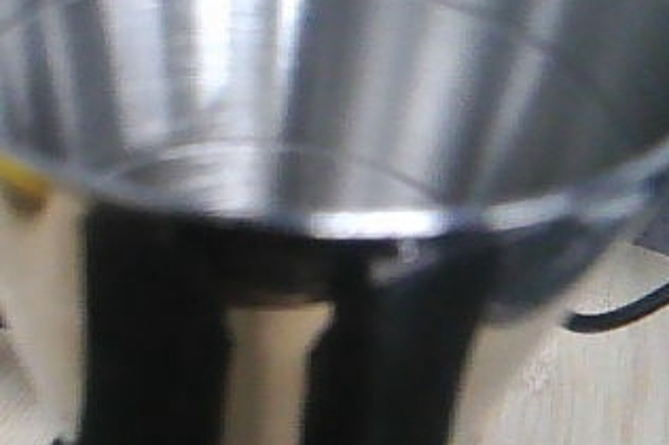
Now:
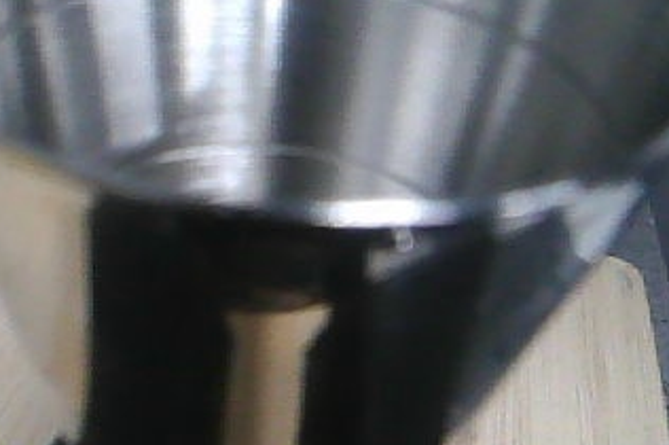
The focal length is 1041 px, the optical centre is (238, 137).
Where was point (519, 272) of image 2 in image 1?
on the gripper
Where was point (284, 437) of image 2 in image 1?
on the gripper
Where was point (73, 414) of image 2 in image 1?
on the gripper
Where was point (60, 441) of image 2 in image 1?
on the gripper
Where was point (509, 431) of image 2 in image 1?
out of view
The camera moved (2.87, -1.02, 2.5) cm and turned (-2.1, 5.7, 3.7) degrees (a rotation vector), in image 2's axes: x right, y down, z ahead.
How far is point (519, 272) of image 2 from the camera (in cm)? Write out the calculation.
Match in image 1: it moves with the camera, so can't triangulate
Depth by eye ≈ 5.9 cm
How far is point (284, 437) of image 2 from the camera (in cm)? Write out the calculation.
Match in image 1: it moves with the camera, so can't triangulate
Depth by eye ≈ 6.1 cm
